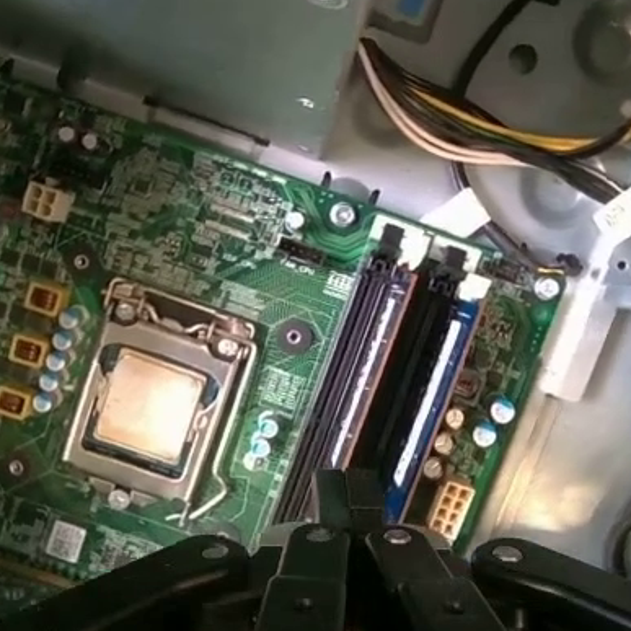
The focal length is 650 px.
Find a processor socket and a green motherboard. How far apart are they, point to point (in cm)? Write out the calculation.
Processor socket: at (165, 385), depth ~ 21.4 cm
Green motherboard: at (2, 217), depth ~ 20.9 cm
Offset across the image ~ 7.6 cm
Depth offset = 21.4 - 20.9 = 0.5 cm
Total distance = sqrt(offset across the image**2 + depth offset**2) = sqrt(7.6**2 + 0.5**2) = 7.6 cm
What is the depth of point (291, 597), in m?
0.095
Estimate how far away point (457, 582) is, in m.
0.101
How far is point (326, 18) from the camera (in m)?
0.091
